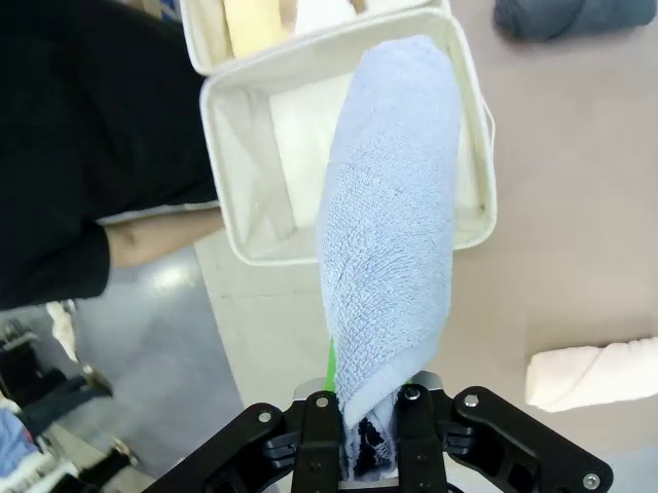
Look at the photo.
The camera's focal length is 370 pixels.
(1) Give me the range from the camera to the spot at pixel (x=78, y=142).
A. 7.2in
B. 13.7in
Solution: B
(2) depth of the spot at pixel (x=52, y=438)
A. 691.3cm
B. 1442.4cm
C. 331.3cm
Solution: C
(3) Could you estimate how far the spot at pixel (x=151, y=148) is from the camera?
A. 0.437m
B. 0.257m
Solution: A
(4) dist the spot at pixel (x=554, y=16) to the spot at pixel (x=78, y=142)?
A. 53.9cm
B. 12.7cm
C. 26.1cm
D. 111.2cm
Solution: A
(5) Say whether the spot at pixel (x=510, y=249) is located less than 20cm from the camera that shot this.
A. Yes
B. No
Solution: B
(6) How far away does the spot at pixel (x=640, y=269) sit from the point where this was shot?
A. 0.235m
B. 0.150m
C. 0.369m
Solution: C
